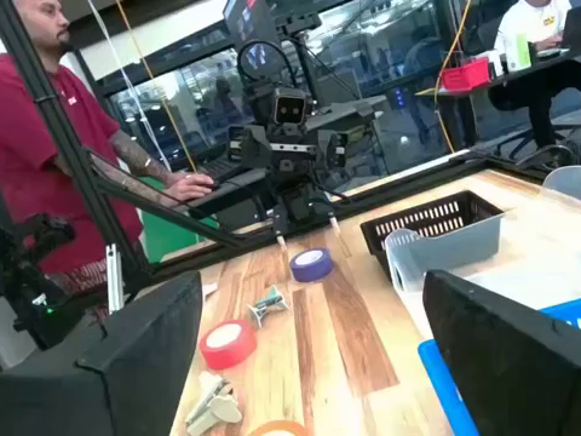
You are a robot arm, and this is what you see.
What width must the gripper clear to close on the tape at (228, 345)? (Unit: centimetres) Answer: roughly 6.3 centimetres
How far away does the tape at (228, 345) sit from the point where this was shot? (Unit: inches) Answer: roughly 17.5 inches
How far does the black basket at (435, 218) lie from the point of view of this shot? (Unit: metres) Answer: roughly 0.538 metres
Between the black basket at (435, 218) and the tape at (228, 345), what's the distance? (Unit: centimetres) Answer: roughly 31.9 centimetres
